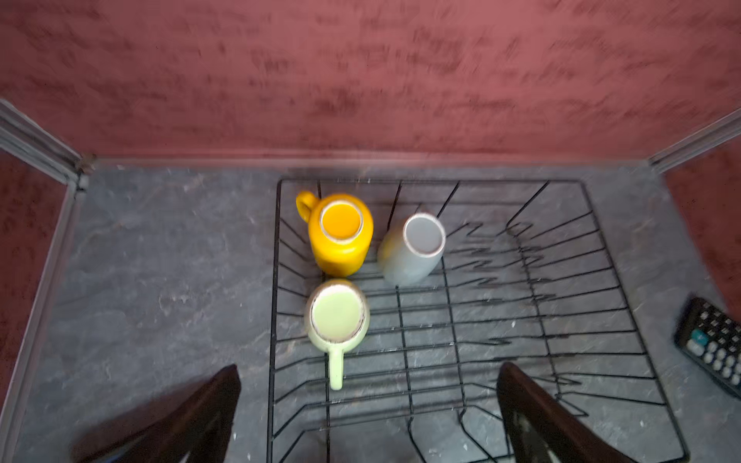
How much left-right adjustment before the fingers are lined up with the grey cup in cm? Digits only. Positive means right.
+5.6
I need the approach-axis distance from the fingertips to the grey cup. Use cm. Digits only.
20.3
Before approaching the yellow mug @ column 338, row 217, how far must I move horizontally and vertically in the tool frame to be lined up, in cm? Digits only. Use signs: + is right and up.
(-3.1, -3.8)
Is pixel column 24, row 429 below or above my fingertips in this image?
below
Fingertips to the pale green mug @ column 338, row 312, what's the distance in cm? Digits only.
17.9
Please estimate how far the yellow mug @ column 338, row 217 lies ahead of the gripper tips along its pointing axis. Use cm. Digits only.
22.1
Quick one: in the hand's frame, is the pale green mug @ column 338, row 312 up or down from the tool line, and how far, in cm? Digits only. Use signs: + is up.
-10.4
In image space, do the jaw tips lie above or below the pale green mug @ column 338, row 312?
below
